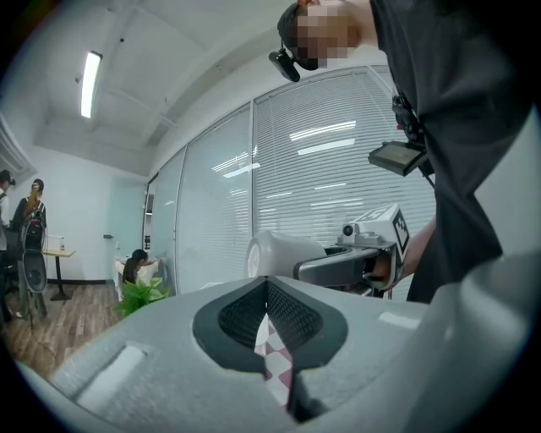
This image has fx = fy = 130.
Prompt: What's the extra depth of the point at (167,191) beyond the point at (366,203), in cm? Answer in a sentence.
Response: Depth difference is 110 centimeters.

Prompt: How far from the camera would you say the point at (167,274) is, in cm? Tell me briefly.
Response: Roughly 141 centimeters from the viewpoint.

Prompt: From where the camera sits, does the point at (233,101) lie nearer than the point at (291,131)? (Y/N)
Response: N.

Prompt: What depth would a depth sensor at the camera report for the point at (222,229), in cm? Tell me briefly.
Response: Roughly 98 centimeters.

